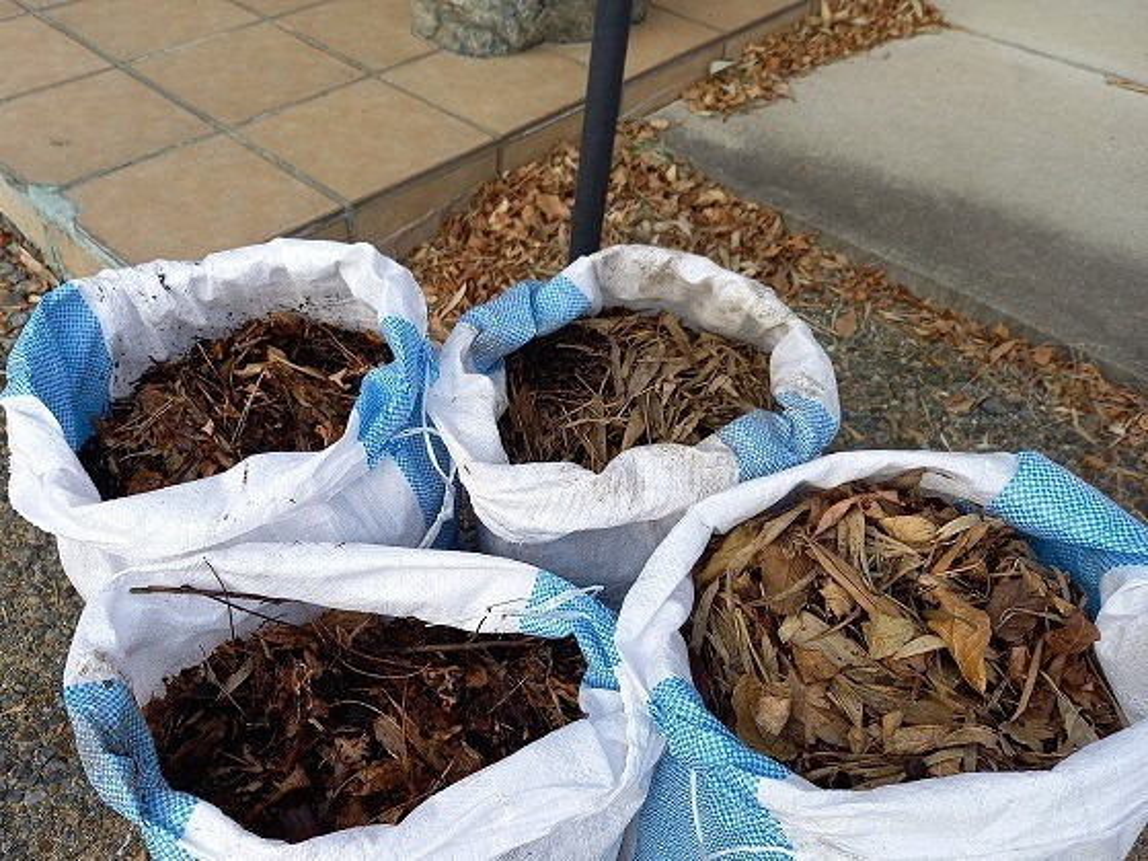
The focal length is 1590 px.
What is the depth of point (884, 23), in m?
2.481
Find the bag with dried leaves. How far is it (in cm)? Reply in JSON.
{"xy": [641, 401], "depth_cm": 142.4}
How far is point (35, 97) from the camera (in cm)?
196.3
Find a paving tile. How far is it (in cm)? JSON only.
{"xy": [196, 202], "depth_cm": 180.1}
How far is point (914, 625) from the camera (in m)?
1.230
